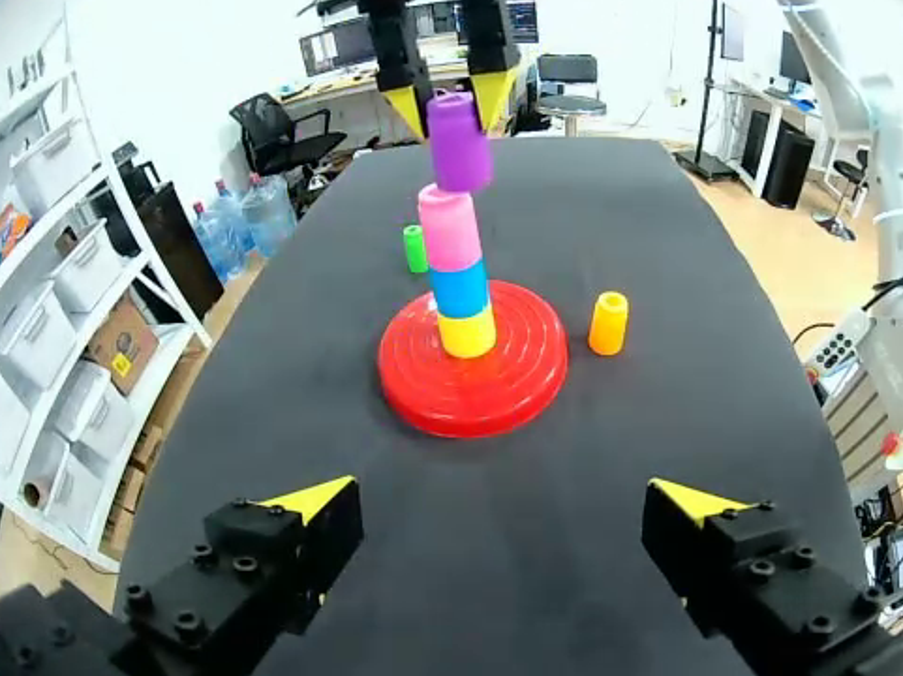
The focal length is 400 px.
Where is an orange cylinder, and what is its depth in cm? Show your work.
Position in the image: (609, 323)
Edge pixels: (603, 356), (614, 291)
Span in the image = √((614 − 603)² + (356 − 291)²) = 66 px
True span ≈ 6.0 cm
Distance from the camera = focal length × true span ÷ span in the image = 400 × 6.0 ÷ 66 = 36.4 cm
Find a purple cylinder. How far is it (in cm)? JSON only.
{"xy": [459, 141], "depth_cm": 19.7}
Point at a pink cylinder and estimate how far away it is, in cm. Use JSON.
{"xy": [447, 228], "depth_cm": 25.2}
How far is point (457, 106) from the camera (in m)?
0.18
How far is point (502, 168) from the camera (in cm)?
66.0
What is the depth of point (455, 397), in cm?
31.4
